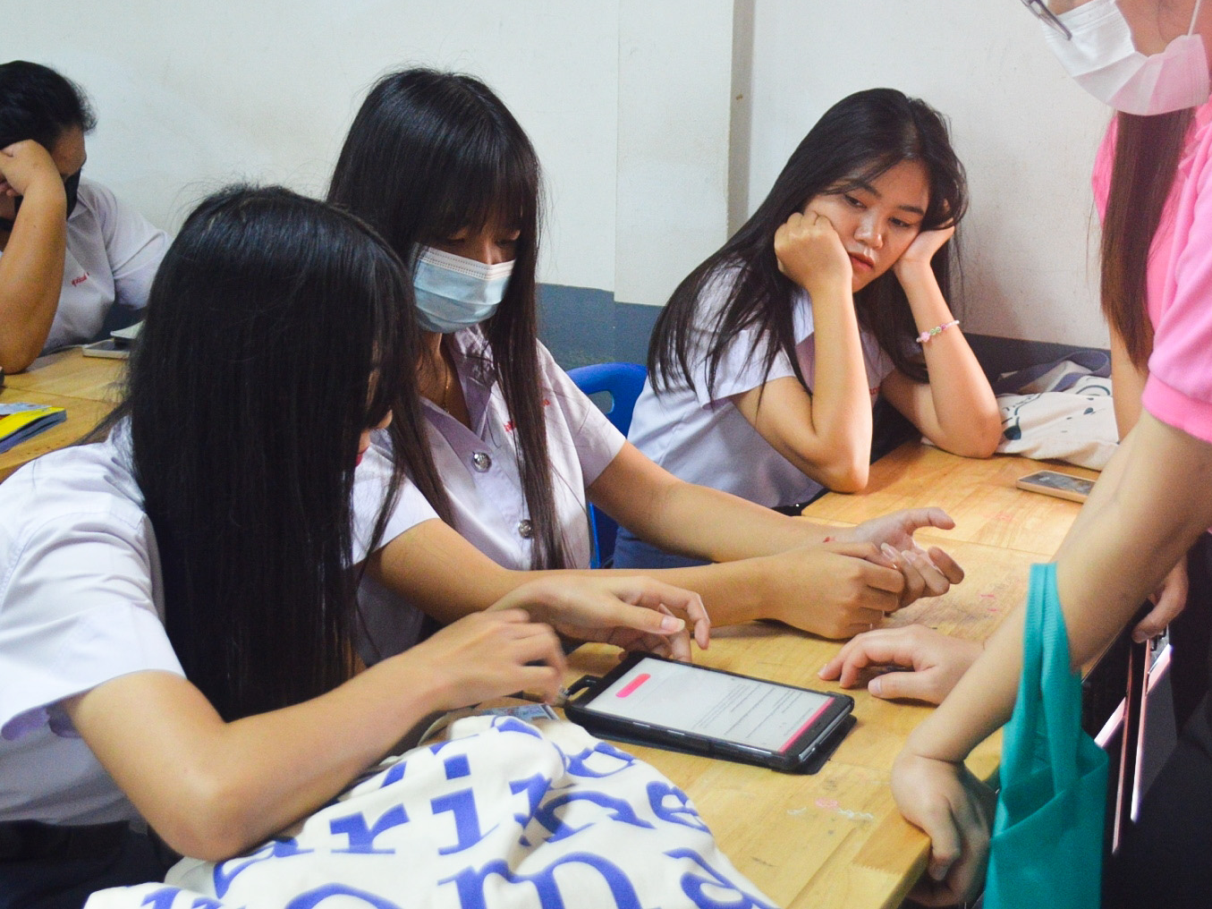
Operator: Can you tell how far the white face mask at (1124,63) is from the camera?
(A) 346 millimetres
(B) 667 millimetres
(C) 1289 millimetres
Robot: C
